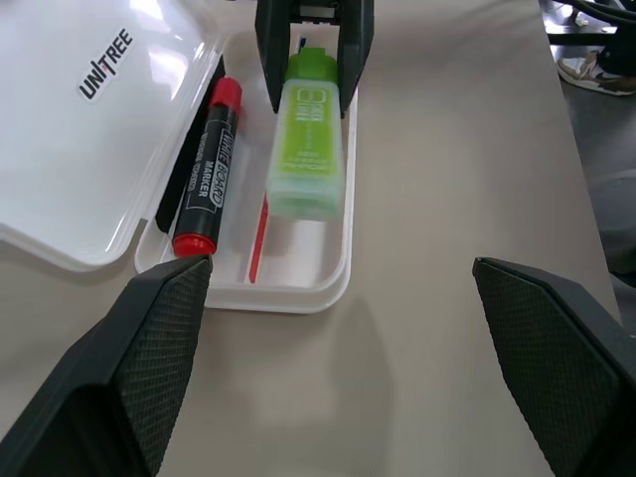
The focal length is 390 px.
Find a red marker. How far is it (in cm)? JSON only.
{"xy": [207, 169], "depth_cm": 18.3}
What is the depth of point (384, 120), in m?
0.22
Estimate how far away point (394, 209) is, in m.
0.18
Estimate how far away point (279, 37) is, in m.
0.17
